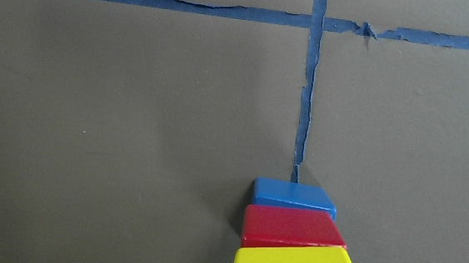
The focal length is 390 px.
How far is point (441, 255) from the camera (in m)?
0.285
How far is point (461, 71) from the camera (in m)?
0.286
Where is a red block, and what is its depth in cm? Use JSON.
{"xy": [271, 226], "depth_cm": 19.9}
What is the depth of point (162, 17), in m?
0.279
